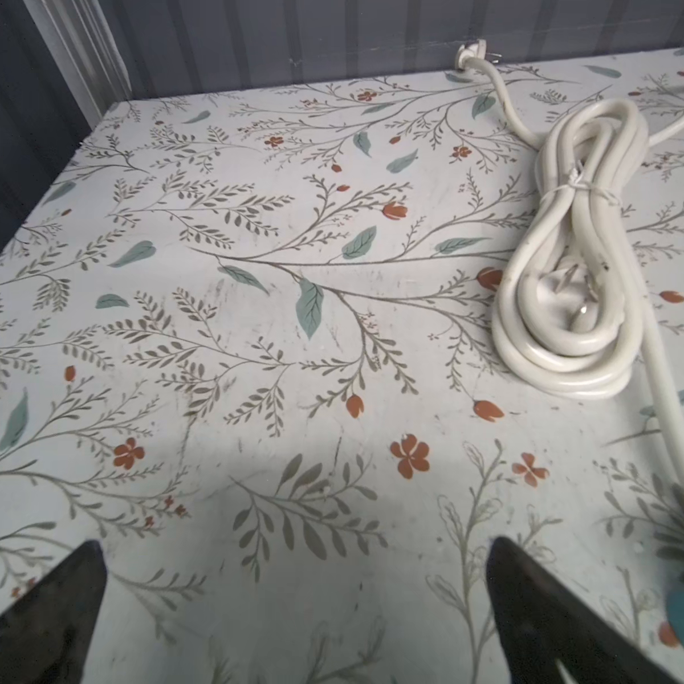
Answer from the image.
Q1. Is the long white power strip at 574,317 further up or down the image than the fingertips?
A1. In the image, the long white power strip at 574,317 appears further up.

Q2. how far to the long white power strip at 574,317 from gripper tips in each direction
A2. The end effector reaches the long white power strip at 574,317 with its fingertips after moving 4.4 inches right, 1.1 inches up and 3.1 inches forward.

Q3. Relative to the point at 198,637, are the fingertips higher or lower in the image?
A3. In the image, the fingertips appear higher than the point at 198,637.

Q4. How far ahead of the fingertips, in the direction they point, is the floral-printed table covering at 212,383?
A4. In the gripper's forward direction, the gap from the tips to the floral-printed table covering at 212,383 measures 4.1 inches.

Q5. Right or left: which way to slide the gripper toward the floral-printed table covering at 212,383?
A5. The floral-printed table covering at 212,383 is positioned to the gripper's left.

